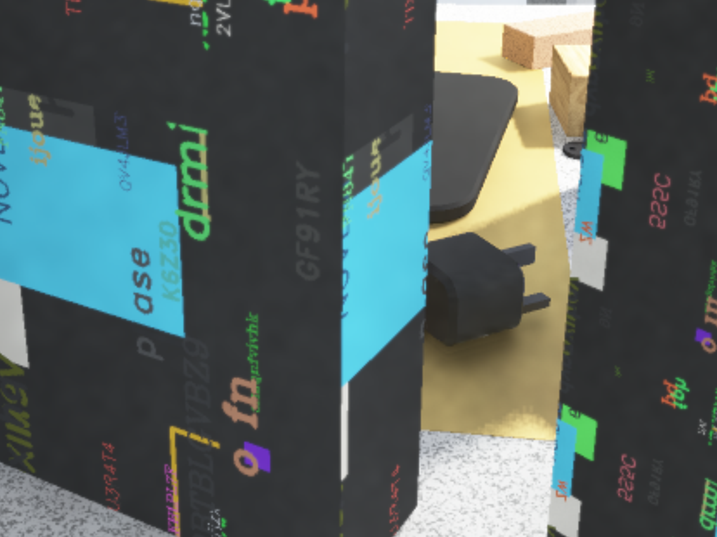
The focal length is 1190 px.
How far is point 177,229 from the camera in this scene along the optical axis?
1.089 ft

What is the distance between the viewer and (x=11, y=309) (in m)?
0.38

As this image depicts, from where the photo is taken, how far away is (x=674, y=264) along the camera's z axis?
318mm

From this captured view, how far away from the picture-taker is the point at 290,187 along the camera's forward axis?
1.008 feet

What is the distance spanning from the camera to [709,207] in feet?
1.00

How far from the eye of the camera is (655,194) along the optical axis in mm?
315

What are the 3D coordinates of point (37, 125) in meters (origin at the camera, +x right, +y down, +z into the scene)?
(-0.094, -0.042, 0.342)

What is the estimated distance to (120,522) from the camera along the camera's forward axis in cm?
39.2

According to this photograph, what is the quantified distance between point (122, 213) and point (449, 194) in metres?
0.29

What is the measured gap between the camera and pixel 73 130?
336 millimetres

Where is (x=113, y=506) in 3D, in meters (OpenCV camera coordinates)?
(-0.080, 0.078, 0.394)

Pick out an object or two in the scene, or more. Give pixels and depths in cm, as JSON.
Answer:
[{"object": "charger", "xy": [477, 288], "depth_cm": 48.1}]
